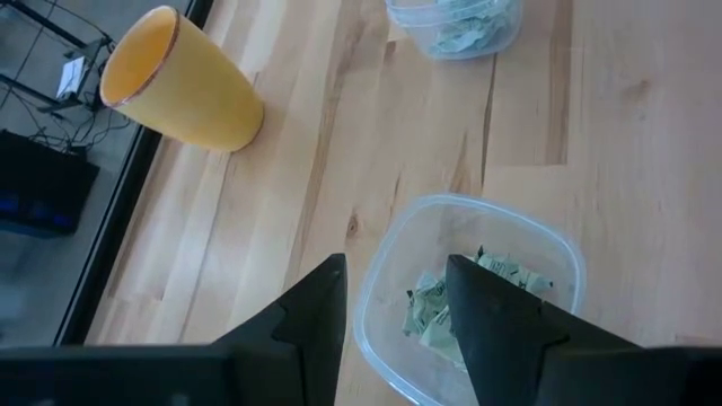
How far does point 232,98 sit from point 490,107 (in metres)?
0.197

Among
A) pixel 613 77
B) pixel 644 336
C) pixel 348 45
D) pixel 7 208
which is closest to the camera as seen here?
pixel 644 336

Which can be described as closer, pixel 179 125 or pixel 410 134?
pixel 410 134

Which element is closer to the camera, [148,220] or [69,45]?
[148,220]

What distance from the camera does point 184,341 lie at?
0.288 metres

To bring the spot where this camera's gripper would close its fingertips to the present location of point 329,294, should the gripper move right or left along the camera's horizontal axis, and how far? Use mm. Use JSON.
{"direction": "left", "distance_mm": 17}

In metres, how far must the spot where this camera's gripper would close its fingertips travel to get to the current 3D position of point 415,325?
0.068

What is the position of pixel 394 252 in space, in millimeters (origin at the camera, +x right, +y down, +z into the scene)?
(19, 28, 228)

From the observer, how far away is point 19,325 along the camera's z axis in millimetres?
2073

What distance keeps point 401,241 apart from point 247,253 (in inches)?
5.12

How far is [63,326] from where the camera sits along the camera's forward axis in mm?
344

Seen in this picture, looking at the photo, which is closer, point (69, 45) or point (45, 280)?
point (45, 280)

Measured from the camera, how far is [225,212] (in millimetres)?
316

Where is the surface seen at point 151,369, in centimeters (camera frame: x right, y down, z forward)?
(-2.1, 1.6, 3.5)

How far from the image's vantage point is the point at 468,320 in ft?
0.289

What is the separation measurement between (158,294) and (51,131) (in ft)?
10.888

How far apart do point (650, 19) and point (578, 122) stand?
0.231 feet

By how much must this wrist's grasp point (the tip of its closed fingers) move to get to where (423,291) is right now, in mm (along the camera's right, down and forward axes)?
(17, 20, 60)

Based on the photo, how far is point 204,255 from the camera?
1.017 feet

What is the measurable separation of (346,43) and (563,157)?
8.02 inches

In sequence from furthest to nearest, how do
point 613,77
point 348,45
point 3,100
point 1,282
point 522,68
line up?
point 3,100, point 1,282, point 348,45, point 522,68, point 613,77

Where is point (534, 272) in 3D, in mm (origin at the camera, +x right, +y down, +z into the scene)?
(87, 34, 186)

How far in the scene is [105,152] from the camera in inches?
95.39

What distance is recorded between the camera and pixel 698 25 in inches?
7.45

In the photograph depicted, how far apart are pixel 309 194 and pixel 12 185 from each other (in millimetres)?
2415

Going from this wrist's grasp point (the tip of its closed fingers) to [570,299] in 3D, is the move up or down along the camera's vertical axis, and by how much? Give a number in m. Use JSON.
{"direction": "down", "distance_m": 0.026}

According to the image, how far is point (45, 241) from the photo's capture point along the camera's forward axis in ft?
7.435
